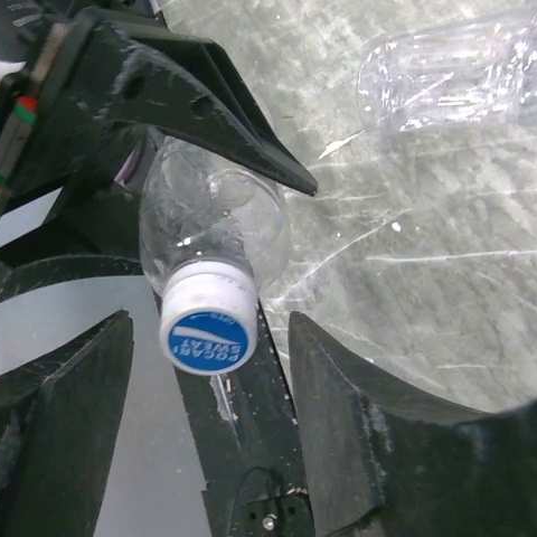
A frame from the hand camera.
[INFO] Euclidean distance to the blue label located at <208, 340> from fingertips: 2 centimeters
